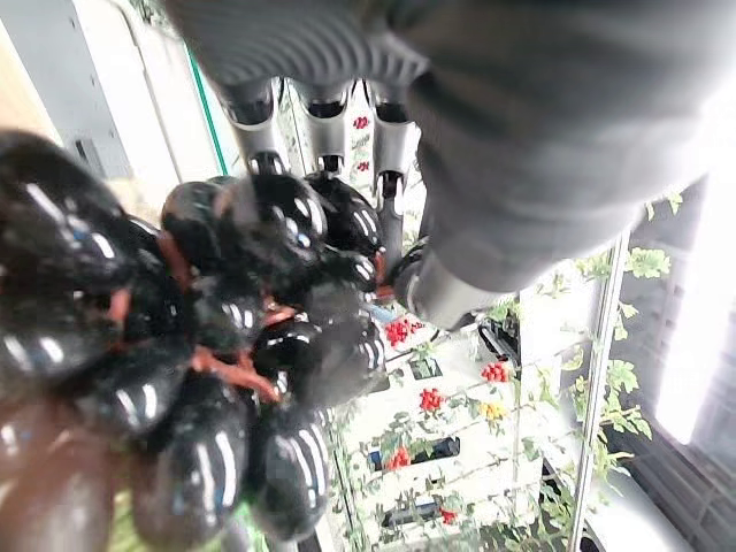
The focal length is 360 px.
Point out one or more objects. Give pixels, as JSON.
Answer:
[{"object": "grapes", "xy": [230, 345]}]

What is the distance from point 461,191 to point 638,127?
30 millimetres

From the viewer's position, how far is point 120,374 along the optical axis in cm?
7.6

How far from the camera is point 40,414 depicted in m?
0.091

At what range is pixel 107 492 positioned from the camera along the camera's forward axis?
101 mm

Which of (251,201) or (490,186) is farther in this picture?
(251,201)

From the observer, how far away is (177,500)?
8.5 centimetres

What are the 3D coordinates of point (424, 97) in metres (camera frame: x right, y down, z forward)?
(0.009, -0.037, 0.068)

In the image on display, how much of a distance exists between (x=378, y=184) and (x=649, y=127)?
0.370 ft

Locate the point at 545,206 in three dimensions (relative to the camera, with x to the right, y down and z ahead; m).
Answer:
(0.031, -0.016, 0.066)

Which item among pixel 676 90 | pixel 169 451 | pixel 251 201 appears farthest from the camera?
pixel 251 201

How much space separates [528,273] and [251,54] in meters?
0.078

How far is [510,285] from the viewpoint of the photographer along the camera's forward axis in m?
0.090

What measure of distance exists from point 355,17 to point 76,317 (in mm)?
83

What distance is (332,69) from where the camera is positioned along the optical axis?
0.080 m

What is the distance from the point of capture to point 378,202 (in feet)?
0.509

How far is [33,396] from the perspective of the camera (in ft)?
0.283

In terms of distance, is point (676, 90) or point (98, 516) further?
point (98, 516)
